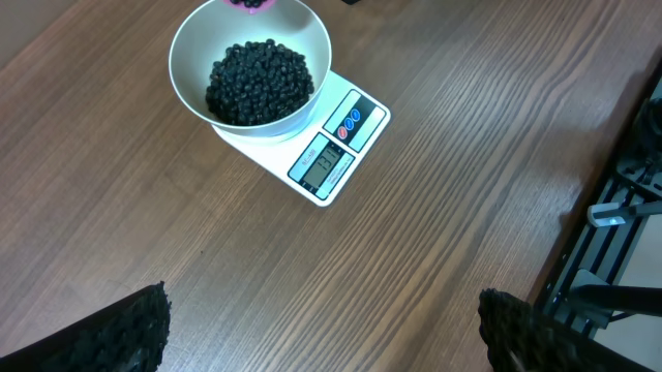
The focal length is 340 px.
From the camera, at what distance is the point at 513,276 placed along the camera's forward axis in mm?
396

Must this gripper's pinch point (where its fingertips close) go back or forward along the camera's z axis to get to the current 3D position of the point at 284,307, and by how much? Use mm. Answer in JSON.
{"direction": "forward", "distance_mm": 287}

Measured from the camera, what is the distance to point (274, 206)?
0.411m

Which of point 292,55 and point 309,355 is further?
point 292,55

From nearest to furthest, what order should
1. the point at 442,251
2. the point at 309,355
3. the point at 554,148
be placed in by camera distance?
1. the point at 309,355
2. the point at 442,251
3. the point at 554,148

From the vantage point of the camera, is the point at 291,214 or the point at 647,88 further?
the point at 647,88

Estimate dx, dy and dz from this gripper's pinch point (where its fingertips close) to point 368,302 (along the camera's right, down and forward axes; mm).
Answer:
(42, 99, 290)

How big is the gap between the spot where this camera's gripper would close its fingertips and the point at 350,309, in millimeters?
308

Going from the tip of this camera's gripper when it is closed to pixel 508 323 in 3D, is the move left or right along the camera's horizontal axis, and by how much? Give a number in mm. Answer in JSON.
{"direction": "right", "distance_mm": 46}

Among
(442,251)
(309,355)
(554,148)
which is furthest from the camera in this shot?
(554,148)

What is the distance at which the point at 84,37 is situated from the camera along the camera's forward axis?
46.5cm

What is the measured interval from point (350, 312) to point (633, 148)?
0.402 meters

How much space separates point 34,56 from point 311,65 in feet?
1.282

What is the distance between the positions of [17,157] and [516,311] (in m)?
0.565

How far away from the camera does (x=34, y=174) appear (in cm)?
41.6

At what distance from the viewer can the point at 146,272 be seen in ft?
1.277

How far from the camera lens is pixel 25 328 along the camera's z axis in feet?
1.223

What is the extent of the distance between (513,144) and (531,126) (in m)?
0.037

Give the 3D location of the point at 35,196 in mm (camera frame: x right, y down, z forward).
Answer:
(-367, 13, 409)

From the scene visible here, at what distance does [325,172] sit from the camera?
403 millimetres

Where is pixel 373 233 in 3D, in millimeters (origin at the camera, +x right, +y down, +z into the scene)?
(49, 56, 405)

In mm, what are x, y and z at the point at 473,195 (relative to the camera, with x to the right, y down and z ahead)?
(175, 11, 419)

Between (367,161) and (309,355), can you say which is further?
(367,161)

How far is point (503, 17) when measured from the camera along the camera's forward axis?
48.5 cm

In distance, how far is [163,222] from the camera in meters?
0.404

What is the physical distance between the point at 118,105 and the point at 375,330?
0.433 m

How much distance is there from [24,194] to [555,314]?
648mm
